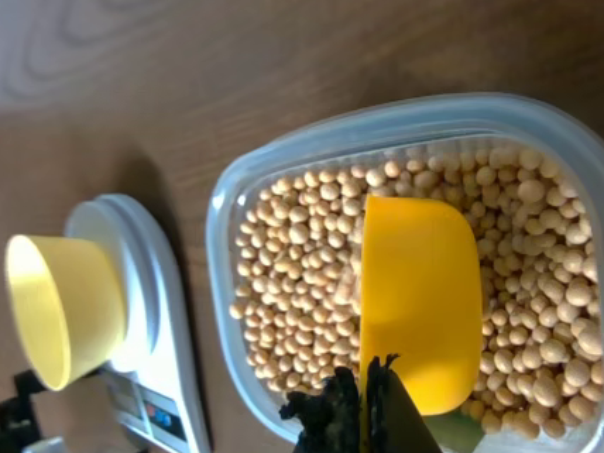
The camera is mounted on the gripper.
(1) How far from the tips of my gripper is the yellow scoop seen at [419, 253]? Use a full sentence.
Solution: Distance from the claw tips to the yellow scoop seen at [419, 253] is estimated at 0.047 m.
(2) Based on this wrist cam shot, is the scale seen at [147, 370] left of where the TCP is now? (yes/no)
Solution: Yes.
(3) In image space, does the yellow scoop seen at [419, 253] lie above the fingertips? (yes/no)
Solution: Yes.
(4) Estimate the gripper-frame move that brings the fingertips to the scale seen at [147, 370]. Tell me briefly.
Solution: Go 0.167 m left, 0.177 m down and 0.225 m forward.
